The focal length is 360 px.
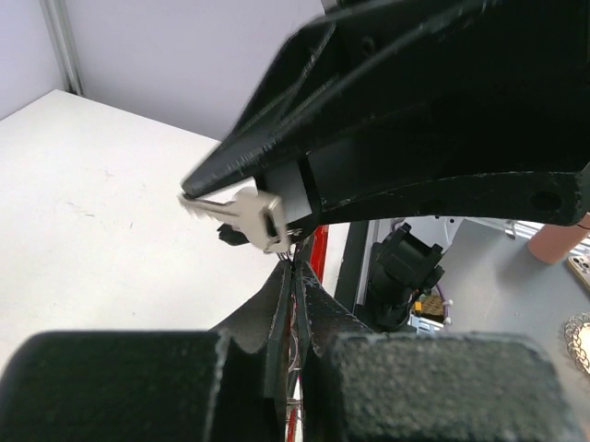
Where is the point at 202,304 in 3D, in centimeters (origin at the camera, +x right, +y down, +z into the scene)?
(-13.4, 11.0, 51.1)

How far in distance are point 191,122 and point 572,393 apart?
858 millimetres

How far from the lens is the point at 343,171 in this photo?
0.13 metres

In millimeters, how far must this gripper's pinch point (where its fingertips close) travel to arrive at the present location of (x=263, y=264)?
434

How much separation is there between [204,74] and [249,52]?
0.372 feet

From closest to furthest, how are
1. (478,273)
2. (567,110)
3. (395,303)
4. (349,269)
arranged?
1. (567,110)
2. (395,303)
3. (349,269)
4. (478,273)

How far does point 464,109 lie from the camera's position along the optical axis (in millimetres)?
106

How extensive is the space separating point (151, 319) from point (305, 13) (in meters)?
0.55

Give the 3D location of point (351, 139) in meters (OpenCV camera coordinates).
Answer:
(0.019, -0.030, 0.124)

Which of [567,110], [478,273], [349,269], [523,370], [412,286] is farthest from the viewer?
[478,273]

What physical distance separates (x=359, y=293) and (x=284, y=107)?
1.585 feet

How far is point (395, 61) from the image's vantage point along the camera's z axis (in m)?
0.10

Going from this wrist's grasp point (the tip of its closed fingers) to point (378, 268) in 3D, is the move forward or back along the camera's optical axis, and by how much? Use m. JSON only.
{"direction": "forward", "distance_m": 0.404}

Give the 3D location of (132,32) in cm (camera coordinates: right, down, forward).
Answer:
(-32.7, -38.5, 71.1)

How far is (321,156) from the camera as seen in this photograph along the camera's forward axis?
0.424ft

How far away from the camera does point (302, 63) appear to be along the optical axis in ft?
0.47

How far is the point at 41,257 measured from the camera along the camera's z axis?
509 mm

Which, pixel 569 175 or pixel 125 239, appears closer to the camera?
pixel 569 175

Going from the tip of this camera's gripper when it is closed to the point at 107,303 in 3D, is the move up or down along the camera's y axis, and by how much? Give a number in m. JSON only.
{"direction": "down", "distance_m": 0.086}

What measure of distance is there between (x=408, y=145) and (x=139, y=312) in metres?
0.47

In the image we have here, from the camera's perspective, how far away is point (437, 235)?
1.483ft

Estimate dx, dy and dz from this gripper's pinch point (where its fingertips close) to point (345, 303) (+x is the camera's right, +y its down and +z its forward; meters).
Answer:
(0.076, 0.102, 0.411)

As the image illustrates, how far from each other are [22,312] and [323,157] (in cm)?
50.1

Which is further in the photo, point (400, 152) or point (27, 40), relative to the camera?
point (27, 40)

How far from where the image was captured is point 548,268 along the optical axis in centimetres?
70.0

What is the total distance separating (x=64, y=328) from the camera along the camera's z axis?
17.78 inches
